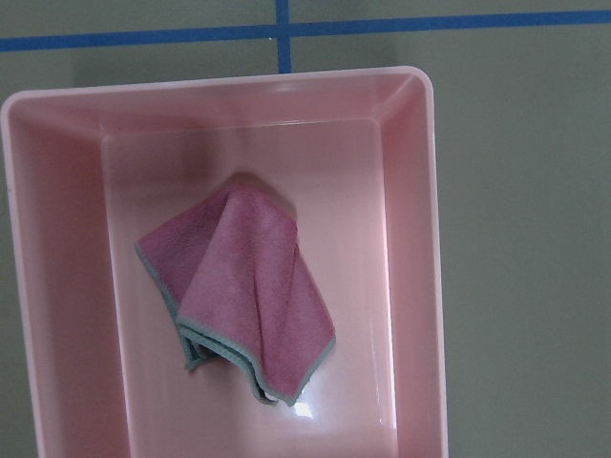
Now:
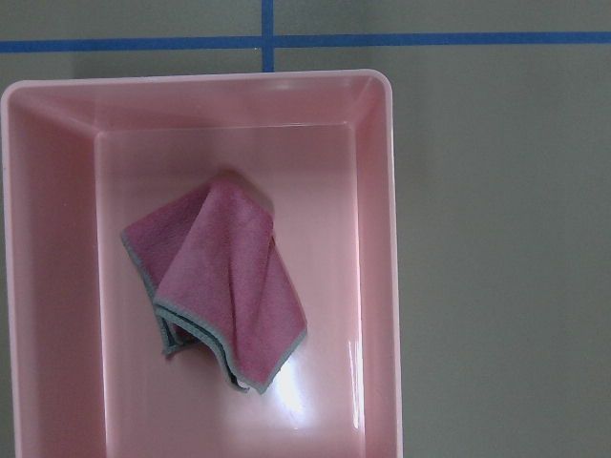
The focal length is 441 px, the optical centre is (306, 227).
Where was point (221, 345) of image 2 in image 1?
[251, 363]
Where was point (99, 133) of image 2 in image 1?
[105, 137]
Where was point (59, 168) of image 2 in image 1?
[66, 181]
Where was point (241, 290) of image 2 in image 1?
[266, 302]
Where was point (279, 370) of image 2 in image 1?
[308, 381]
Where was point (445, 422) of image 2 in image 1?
[479, 424]
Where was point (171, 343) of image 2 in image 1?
[194, 358]
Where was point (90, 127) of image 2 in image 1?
[95, 132]
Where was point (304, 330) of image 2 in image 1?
[333, 339]
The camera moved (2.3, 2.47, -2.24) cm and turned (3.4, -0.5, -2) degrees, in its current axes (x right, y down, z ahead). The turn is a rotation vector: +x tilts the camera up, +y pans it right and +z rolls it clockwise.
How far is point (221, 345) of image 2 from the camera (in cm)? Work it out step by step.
In image 1: (251, 363)
Lens distortion: small
Corrected for the turn = (251, 363) rotated by (-3.4, 0.5, 2) degrees = (249, 390)
Parallax in y = 390 − 345 = 45 px
Pixels from centre = 390 − 227 = 163 px
Depth = (focal length × move down − pixels from centre × move ahead) ÷ parallax = (441 × 2.47 − 163 × (-2.24)) ÷ 45 = (1089.27 − (-365.12)) ÷ 45 = 1454.39 ÷ 45 = 32.3 cm
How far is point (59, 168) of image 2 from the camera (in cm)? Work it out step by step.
In image 1: (66, 181)
Lens distortion: small
Corrected for the turn = (66, 181) rotated by (-3.4, 0.5, 2) degrees = (73, 199)
Parallax in y = 199 − 168 = 31 px
Pixels from centre = 199 − 227 = -28 px
Depth = (focal length × move down − pixels from centre × move ahead) ÷ parallax = (441 × 2.47 − (-28) × (-2.24)) ÷ 31 = (1089.27 − 62.72) ÷ 31 = 1026.55 ÷ 31 = 33.1 cm
